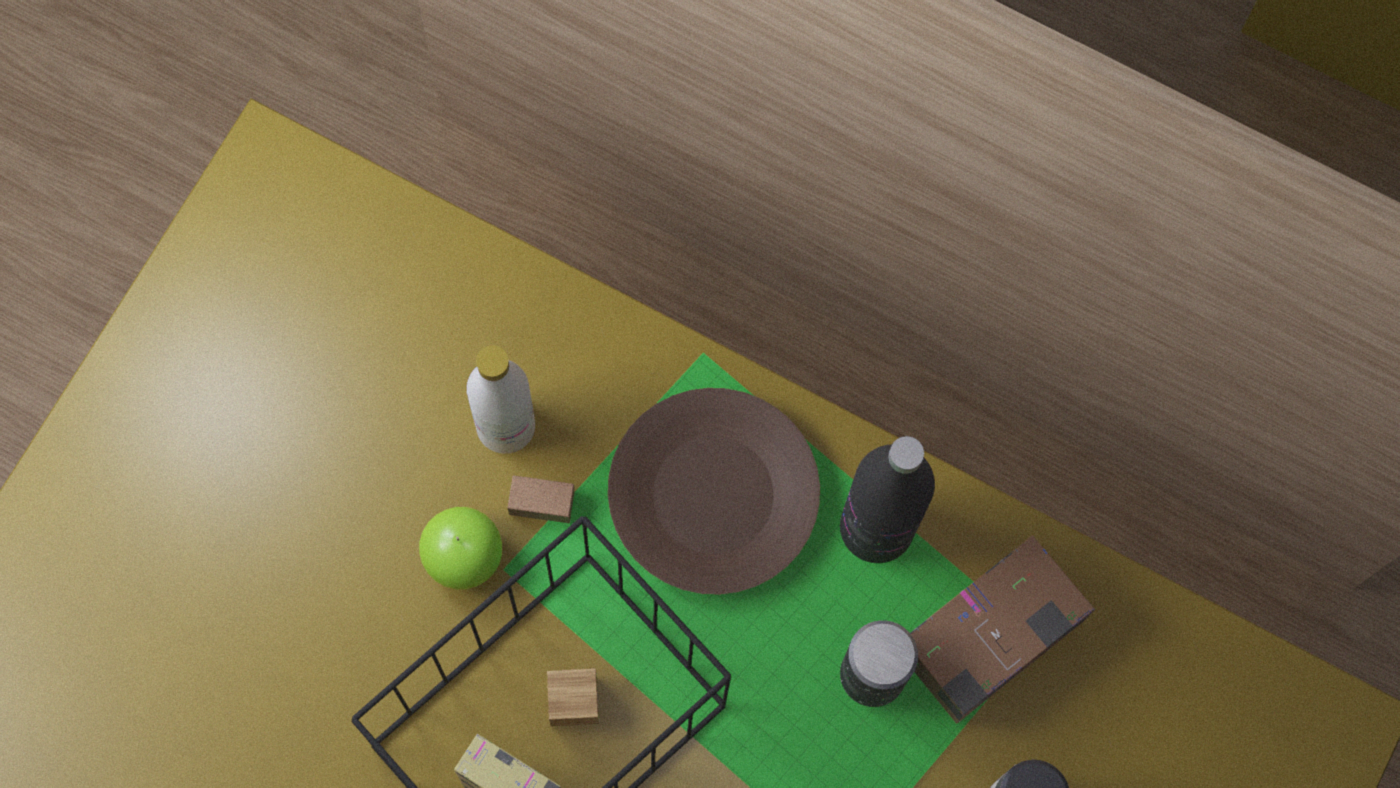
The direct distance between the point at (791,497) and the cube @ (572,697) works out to 0.30 metres.
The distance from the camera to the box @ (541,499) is 2.49 metres.
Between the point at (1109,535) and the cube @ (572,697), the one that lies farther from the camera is the point at (1109,535).
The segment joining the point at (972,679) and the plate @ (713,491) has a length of 0.33 metres.
